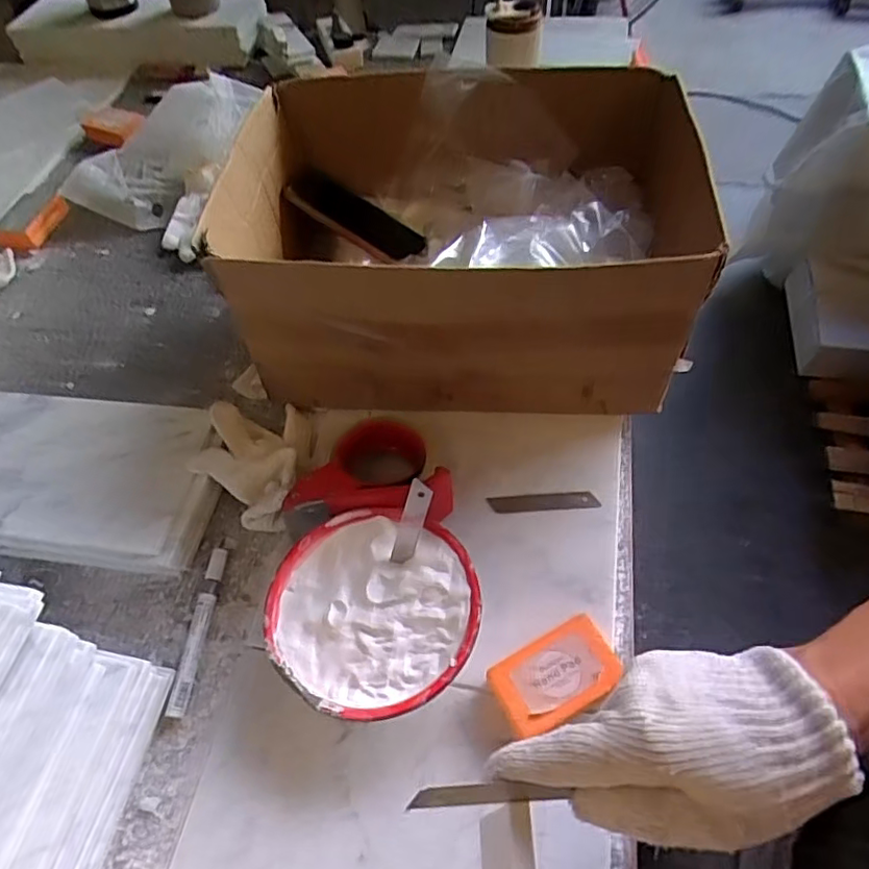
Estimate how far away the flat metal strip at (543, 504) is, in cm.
57.4
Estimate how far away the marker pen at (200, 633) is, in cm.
53.3
